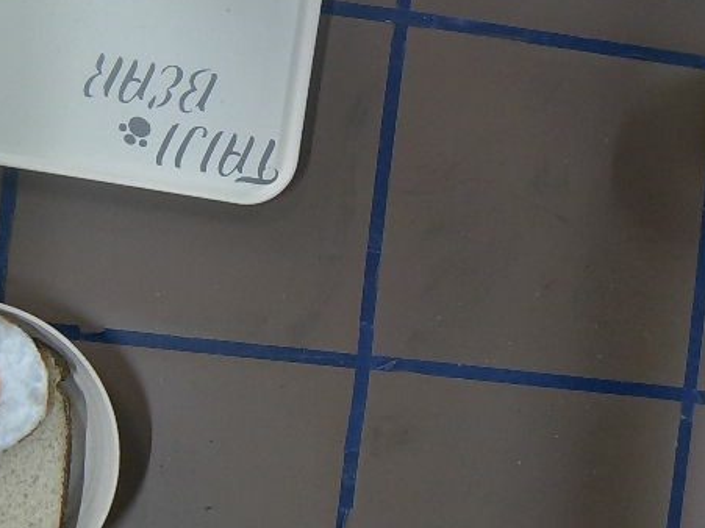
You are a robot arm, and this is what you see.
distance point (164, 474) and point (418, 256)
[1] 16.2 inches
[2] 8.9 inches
2

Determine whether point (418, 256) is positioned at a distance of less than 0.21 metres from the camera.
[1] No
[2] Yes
1

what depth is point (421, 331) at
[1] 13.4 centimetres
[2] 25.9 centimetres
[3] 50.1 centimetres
3

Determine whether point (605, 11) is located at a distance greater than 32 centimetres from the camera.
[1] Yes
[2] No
1

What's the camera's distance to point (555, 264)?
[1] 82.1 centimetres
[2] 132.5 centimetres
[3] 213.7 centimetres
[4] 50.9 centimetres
4

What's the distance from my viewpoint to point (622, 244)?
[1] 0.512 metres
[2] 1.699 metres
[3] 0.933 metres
1

